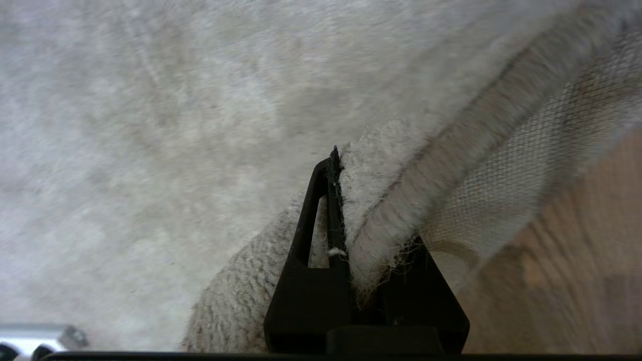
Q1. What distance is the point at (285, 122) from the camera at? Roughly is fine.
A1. 308 mm

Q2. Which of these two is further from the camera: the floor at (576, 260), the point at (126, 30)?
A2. the floor at (576, 260)

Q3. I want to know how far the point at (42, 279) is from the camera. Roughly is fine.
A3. 502 mm

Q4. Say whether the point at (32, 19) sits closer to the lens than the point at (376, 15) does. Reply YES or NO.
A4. NO

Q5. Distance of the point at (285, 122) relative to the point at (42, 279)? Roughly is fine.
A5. 495 mm

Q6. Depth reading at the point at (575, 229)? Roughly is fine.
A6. 327 mm

